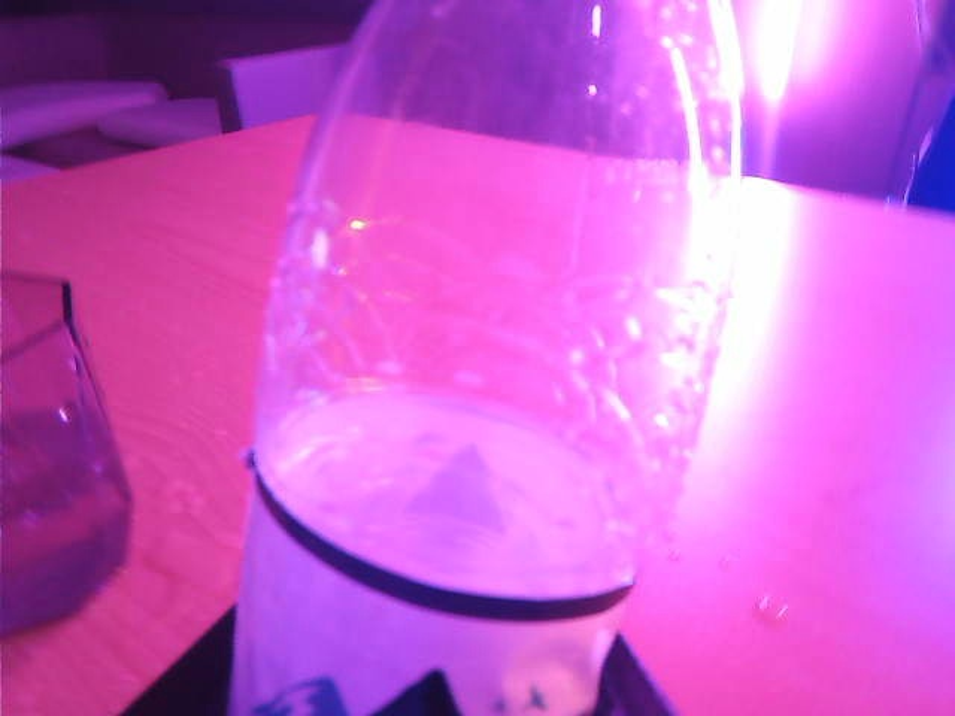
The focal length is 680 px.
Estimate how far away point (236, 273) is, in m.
0.48
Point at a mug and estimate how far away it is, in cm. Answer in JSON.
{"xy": [45, 463], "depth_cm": 20.3}
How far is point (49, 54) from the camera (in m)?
2.42
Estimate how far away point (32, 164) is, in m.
1.83
